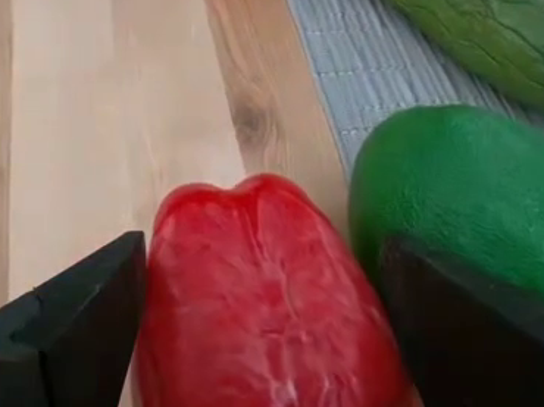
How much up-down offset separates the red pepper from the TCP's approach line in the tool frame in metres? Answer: 0.004 metres down.
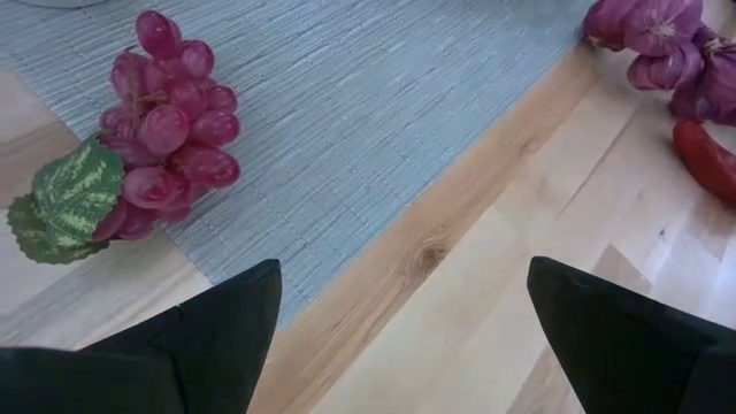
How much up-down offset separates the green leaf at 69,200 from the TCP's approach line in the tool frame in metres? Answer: 0.010 metres up.
